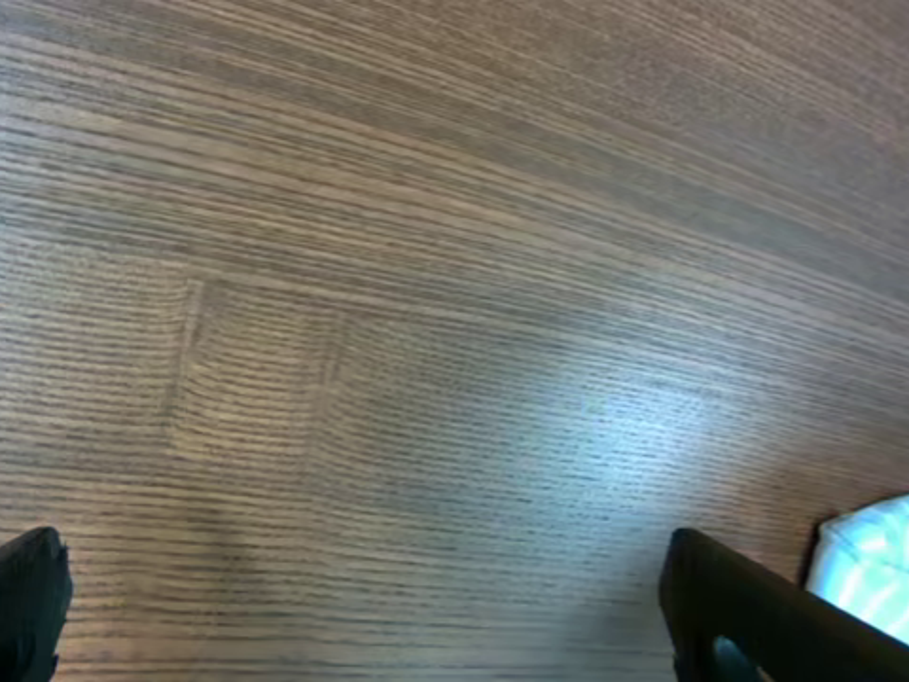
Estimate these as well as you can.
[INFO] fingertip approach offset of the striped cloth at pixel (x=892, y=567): 93 mm
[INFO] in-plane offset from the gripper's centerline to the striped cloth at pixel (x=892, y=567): Right by 191 mm, down by 99 mm
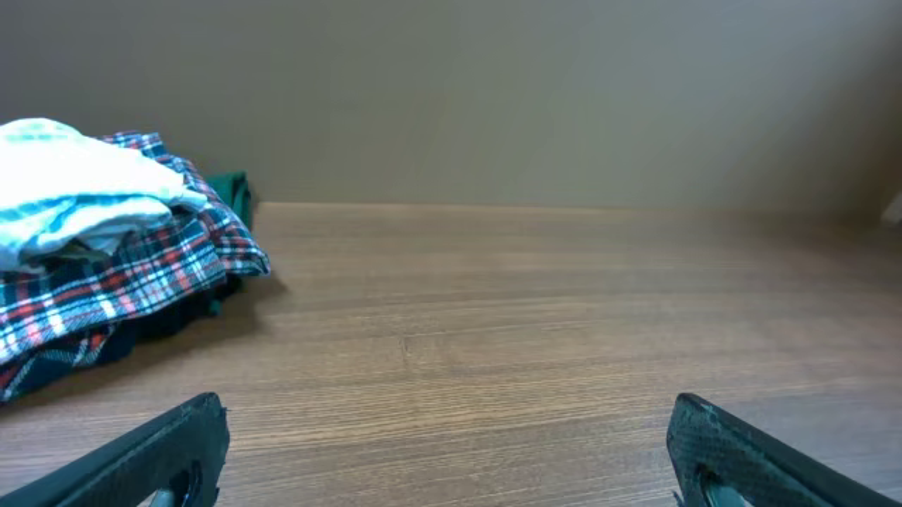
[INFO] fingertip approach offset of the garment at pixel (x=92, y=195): 213 mm
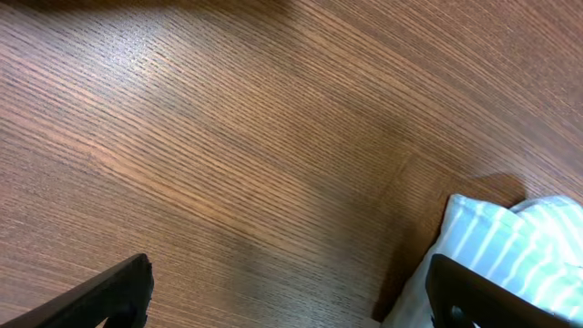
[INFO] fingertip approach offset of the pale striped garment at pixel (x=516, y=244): 94 mm
